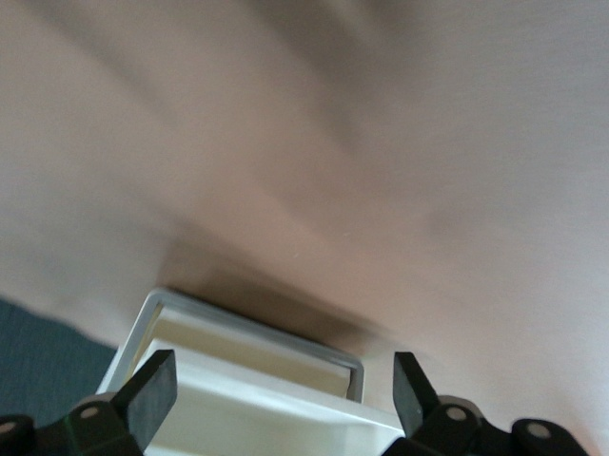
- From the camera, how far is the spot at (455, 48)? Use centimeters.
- Roughly 13.9 centimeters from the viewpoint.
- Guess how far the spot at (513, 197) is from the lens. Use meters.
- 0.194 meters from the camera.
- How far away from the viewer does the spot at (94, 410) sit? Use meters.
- Close to 0.104 meters.
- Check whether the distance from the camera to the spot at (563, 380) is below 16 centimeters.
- no
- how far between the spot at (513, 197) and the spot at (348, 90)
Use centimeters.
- My estimate is 10.6 centimeters.
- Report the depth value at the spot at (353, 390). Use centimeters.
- 46.6 centimeters.
